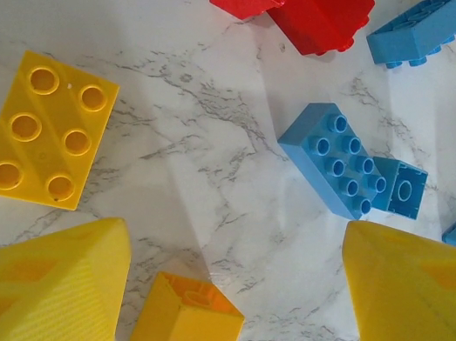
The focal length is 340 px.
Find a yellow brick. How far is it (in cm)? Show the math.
Position in the image: (44, 131)
Edges: (23, 199), (71, 67)
Size in pixels = sqrt((71 - 23)**2 + (199 - 67)**2) = 140 px
Real size ~ 4.7 cm
Distance = focal length * real size / size in pixels = 340 * 4.7 / 140 = 11.4 cm
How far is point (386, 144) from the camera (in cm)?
22.8
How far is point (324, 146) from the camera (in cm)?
17.3
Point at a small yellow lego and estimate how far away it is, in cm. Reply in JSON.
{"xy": [187, 310], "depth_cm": 13.1}
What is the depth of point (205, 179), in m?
0.165
